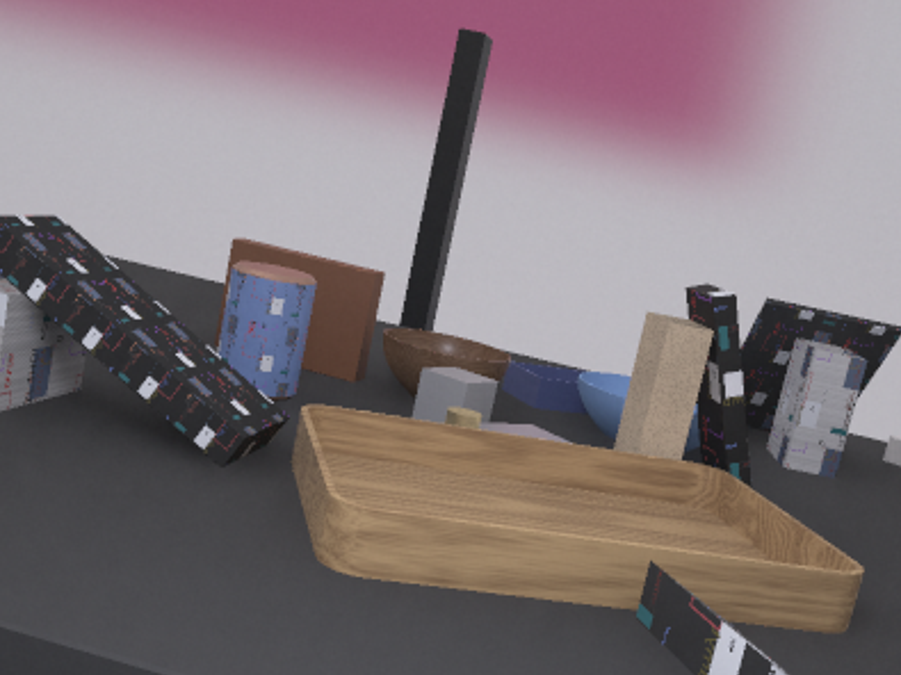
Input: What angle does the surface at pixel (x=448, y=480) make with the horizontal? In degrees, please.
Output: approx. 1°
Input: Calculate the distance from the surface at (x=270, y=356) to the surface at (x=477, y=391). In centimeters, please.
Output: approx. 18 centimetres
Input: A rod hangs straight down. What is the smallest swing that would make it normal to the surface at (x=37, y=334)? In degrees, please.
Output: approx. 90°
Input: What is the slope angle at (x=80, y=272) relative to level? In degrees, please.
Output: approx. 27°
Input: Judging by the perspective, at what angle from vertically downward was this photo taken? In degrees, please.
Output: approx. 82°
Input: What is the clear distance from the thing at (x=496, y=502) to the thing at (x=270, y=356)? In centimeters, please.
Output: approx. 16 centimetres
